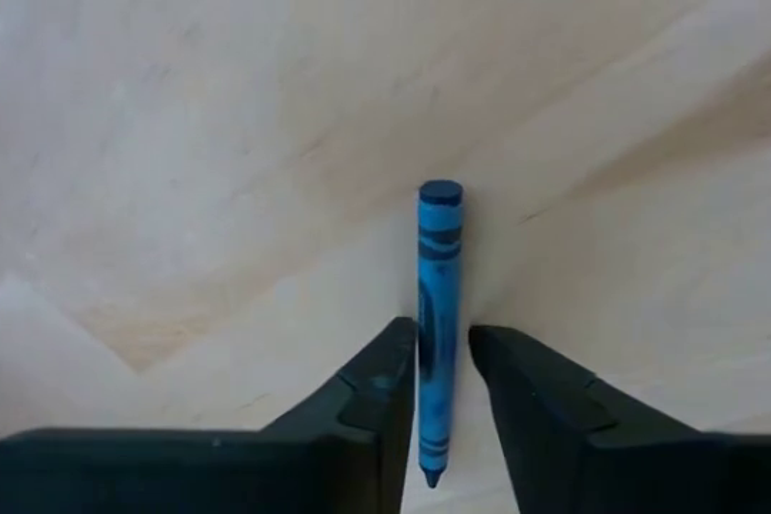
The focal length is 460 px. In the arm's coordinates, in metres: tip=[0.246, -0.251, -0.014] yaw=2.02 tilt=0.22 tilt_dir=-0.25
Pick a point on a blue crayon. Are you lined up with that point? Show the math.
Blue crayon: pixel (439, 286)
Spot straight below the gripper: (458, 341)
Gap right in the image ≈ -0.003 m
Gap up in the image ≈ 0.021 m
Image right, in the arm's axes = (cos(yaw), sin(yaw)) = (cos(2.02), sin(2.02)) = (-0.434, 0.901)
Image up, in the arm's axes = (-sin(yaw), cos(yaw)) = (-0.901, -0.434)
Move = gap right × image right + gap up × image up = -0.003 × (-0.434, 0.901) + 0.021 × (-0.901, -0.434) = (-0.018, -0.012) m
Goal = tip + move = (0.246, -0.251) + (-0.018, -0.012) = (0.228, -0.263) m
Distance to move = √((-0.018)² + (-0.012)²) = 0.022 m
Lined up (within 0.02 m)? 0.022 ≥ 0.02, so no
